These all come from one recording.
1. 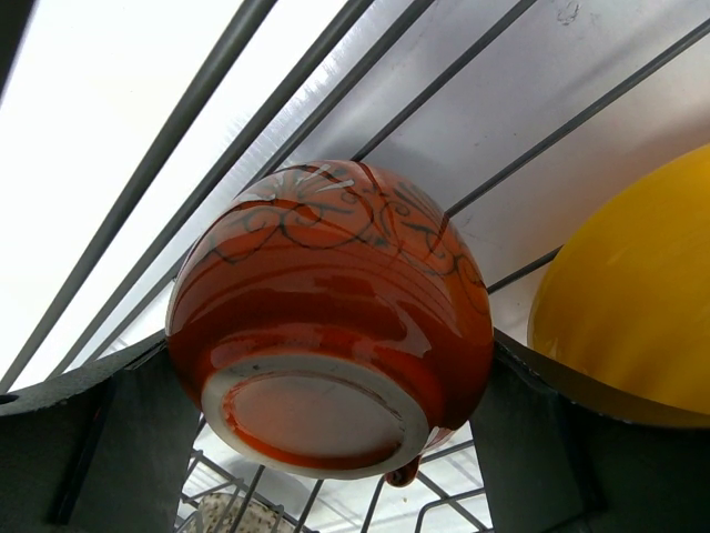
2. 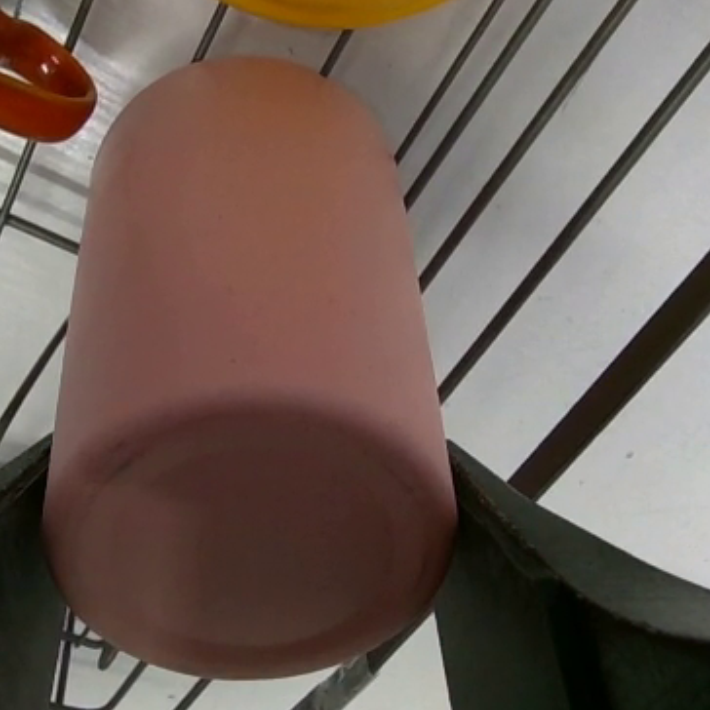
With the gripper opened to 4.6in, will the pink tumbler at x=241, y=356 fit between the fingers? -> Yes
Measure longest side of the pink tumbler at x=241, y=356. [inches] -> 4.8in
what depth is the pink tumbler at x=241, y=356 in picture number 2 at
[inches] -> 3.9in
